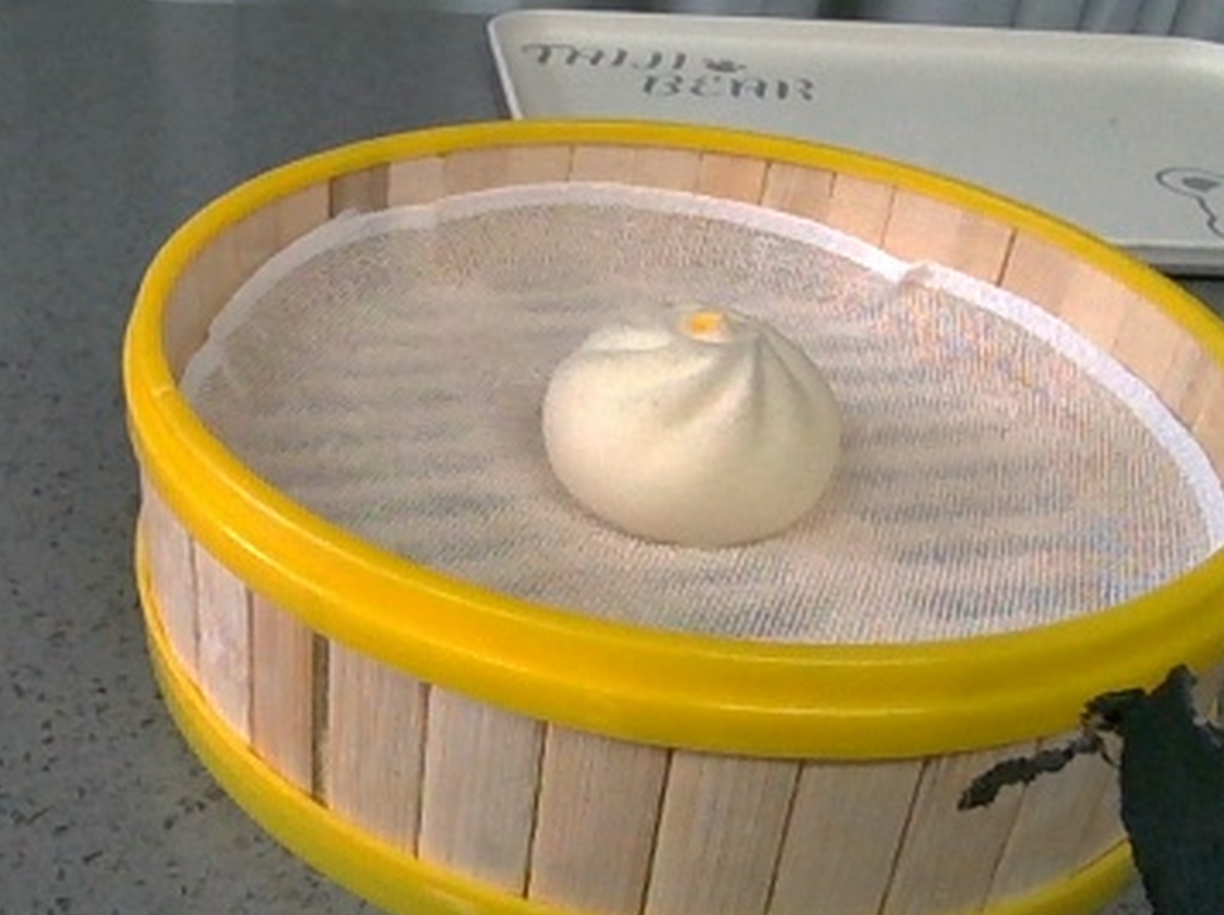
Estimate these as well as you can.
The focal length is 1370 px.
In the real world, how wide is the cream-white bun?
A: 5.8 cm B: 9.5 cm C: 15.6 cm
A
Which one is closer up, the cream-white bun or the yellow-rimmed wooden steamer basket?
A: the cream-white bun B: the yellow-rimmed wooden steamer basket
B
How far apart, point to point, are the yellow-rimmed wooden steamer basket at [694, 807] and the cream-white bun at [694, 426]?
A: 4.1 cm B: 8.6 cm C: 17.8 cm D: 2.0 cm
B
